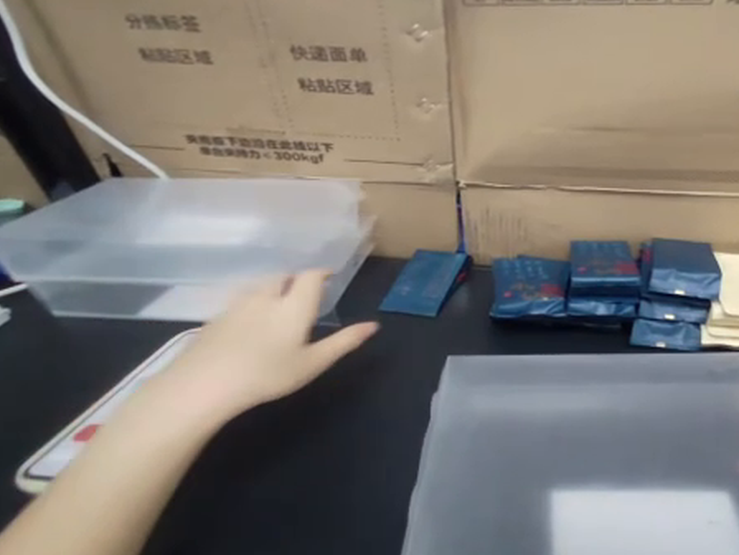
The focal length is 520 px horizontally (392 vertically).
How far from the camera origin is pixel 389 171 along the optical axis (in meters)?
0.50

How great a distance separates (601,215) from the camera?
0.44 meters

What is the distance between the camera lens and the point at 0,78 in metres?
0.55

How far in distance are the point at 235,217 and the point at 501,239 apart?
0.832 ft

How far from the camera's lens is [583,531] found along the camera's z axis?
26.7cm

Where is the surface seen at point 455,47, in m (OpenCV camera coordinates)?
(0.065, -0.239, 0.388)

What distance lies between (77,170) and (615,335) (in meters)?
0.58

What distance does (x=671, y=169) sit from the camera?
37.9cm

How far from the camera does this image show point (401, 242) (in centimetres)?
57.3

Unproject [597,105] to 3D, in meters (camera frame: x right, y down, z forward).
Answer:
(0.177, -0.181, 0.369)

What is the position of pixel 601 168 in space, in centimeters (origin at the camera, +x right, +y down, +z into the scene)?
(19.6, -12.4, 40.6)

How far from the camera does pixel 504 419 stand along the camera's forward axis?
0.953 feet

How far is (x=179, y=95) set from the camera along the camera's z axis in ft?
1.72

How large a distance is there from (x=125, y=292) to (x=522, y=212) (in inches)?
14.54

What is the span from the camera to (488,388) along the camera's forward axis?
12.32 inches
